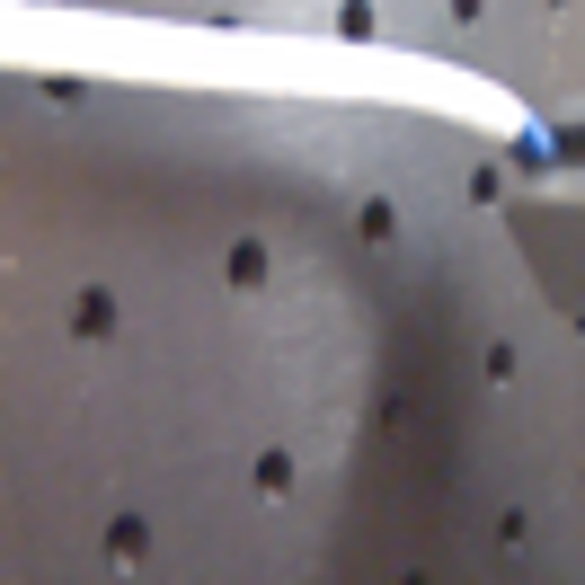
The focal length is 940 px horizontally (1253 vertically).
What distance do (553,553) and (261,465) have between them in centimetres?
7.2

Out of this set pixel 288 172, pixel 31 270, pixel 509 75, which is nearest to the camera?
pixel 31 270

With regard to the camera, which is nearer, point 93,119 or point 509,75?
point 93,119

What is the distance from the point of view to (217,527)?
14.4 cm

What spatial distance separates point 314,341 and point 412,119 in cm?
3.4

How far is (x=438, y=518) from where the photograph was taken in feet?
0.556

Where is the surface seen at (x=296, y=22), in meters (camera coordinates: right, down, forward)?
(0.001, -0.032, 0.146)

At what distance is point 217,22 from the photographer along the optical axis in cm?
14.0

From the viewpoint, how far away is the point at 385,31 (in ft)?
0.512

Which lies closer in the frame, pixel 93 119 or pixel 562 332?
pixel 93 119

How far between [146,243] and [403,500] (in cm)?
6.0

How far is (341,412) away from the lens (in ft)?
0.511

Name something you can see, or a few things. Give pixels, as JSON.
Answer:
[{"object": "cable", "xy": [181, 66]}]

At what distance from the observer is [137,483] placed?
136mm

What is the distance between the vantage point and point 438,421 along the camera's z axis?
16.8 centimetres

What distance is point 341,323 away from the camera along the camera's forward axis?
0.155m

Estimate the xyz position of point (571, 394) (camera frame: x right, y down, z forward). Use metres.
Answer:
(0.058, 0.016, 0.188)
